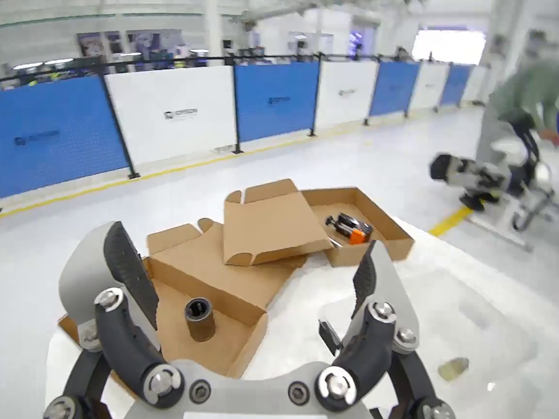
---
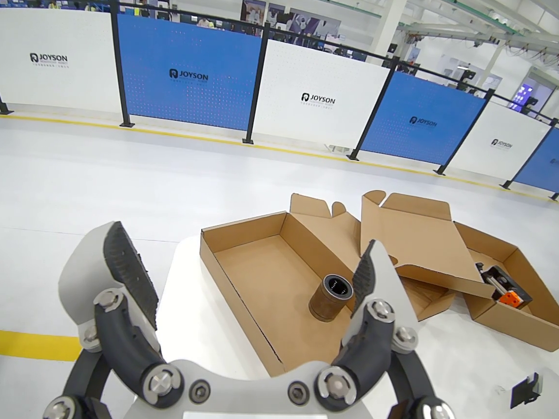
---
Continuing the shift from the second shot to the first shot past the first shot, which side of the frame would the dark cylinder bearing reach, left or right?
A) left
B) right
A) left
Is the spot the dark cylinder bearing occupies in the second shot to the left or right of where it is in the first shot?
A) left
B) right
B) right
